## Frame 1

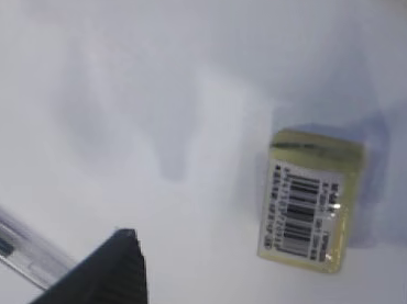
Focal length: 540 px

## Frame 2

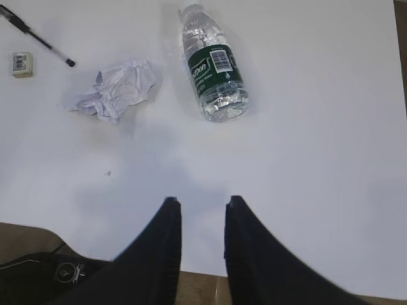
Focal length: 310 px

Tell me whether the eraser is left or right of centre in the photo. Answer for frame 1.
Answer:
Right.
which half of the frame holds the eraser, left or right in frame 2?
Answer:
Left.
